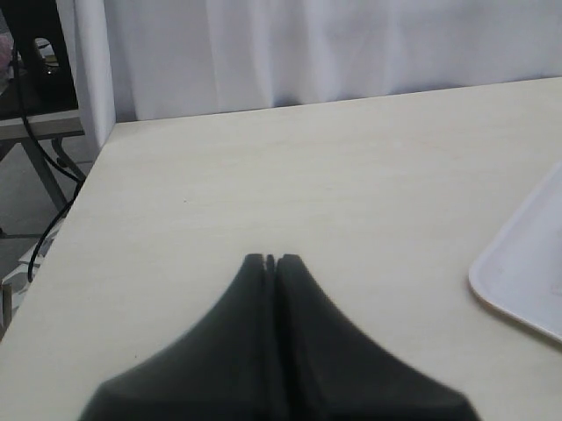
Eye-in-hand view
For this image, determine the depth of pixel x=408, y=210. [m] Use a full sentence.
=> Seen from the camera, pixel x=408, y=210 lies at a depth of 0.432 m.
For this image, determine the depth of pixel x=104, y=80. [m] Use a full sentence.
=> Seen from the camera, pixel x=104, y=80 lies at a depth of 0.618 m.
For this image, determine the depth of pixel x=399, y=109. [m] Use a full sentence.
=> Seen from the camera, pixel x=399, y=109 lies at a depth of 0.623 m.
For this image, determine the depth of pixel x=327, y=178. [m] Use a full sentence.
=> Seen from the camera, pixel x=327, y=178 lies at a depth of 0.496 m.
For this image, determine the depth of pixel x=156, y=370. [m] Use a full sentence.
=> Seen from the camera, pixel x=156, y=370 lies at a depth of 0.061 m.
